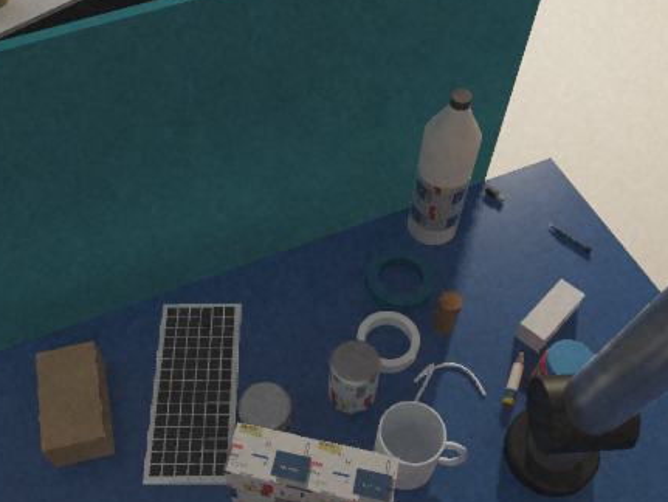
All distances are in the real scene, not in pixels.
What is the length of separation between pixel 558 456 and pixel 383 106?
0.692m

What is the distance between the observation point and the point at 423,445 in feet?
3.556

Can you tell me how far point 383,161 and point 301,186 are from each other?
0.182m

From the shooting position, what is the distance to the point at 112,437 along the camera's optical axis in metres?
1.068

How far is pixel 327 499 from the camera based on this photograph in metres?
0.893

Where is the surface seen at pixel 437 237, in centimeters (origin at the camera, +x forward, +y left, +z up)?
(128.4, -18.1, 2.3)

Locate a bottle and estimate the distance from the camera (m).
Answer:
(444, 171), 1.142 m

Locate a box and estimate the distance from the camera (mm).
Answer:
(310, 481), 885 mm

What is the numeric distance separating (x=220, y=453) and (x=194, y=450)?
0.130 feet

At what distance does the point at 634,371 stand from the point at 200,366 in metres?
0.647

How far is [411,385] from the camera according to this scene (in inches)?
45.05

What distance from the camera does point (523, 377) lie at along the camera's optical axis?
1158mm

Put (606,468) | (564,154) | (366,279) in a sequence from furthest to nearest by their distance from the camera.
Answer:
(564,154)
(366,279)
(606,468)

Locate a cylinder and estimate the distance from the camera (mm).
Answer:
(447, 312), 1137 mm

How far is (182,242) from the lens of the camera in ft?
4.642

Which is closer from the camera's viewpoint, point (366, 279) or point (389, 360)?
point (389, 360)

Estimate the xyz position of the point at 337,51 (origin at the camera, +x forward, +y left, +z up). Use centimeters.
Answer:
(120.5, -0.5, 32.6)

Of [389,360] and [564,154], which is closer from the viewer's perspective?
[389,360]

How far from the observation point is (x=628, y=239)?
2.225 m

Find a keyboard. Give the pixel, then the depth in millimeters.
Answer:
(194, 394), 1108 millimeters

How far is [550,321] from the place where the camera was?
3.840 ft
